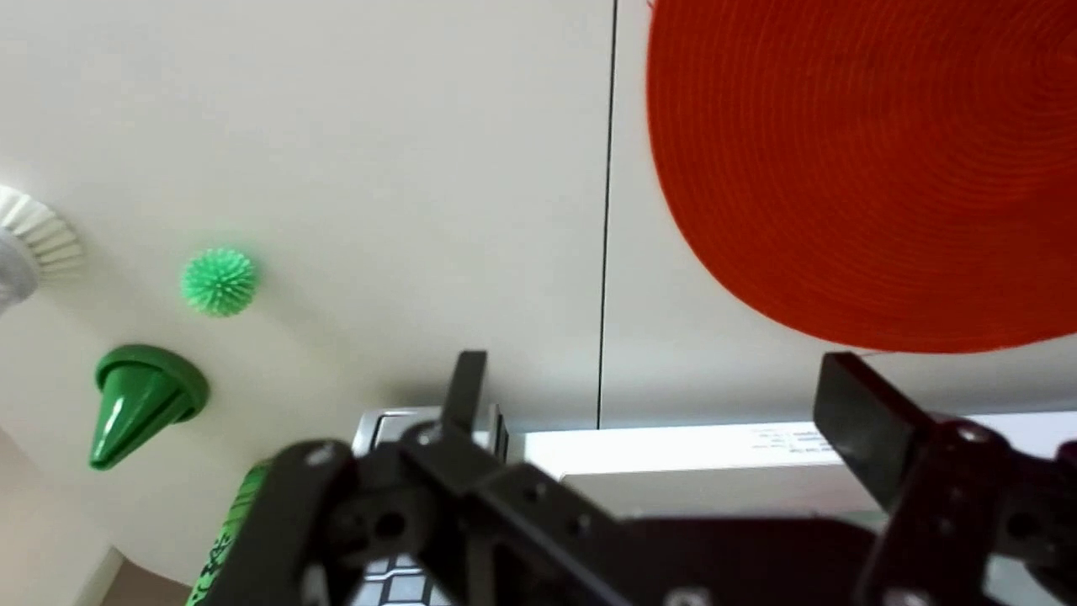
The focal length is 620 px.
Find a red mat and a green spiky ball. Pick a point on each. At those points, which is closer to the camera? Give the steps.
Red mat: pixel (883, 169), depth: about 30.6 cm
Green spiky ball: pixel (220, 282), depth: about 34.1 cm
Depths: 30.6 < 34.1
Closer to the camera: red mat
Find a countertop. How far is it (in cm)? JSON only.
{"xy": [421, 151], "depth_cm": 31.4}
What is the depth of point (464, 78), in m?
0.289
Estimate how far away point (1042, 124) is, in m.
0.287
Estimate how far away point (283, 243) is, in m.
0.354
